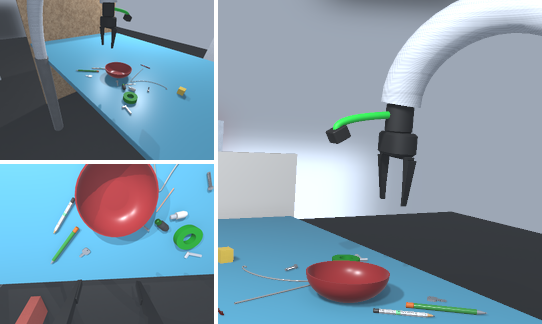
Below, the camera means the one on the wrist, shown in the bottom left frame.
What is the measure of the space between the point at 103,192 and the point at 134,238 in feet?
0.475

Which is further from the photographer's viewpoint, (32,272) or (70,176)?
(32,272)

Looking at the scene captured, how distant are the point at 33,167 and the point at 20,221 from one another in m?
0.131

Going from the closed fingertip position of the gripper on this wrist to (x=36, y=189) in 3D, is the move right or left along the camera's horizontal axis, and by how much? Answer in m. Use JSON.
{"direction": "left", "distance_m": 0.158}

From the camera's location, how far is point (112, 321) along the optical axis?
195.3 centimetres

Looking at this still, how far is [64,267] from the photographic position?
0.386 meters

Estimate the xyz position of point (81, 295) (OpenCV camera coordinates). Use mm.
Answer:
(-332, 674, 1618)

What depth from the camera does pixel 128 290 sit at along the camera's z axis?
1600 mm

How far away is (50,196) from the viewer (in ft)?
0.924

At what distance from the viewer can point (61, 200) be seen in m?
0.286

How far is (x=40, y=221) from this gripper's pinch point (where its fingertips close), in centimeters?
24.8

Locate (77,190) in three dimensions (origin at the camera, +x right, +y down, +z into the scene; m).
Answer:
(-0.056, -0.101, 0.234)

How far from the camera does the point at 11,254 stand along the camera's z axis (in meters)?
0.356

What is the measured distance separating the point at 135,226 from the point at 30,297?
1.814 meters

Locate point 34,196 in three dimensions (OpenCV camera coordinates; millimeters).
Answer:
(-164, -108, 280)

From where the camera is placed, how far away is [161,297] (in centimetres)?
168.0

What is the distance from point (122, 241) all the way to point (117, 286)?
4.357 ft

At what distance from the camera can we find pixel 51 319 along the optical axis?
1.871 m

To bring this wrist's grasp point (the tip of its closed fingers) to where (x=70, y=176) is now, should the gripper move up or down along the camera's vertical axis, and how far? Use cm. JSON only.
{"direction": "up", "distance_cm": 19.5}

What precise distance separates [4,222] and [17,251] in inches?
3.51

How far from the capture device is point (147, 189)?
0.259 metres

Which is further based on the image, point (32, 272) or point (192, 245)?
point (32, 272)

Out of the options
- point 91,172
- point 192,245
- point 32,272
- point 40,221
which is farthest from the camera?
point 32,272

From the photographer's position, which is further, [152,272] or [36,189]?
[152,272]

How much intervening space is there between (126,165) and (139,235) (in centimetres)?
17.0

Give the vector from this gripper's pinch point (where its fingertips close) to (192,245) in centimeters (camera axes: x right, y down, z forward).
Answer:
(23.0, -4.8, 17.2)

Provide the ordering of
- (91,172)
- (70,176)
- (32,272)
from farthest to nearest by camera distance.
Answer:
1. (32,272)
2. (70,176)
3. (91,172)
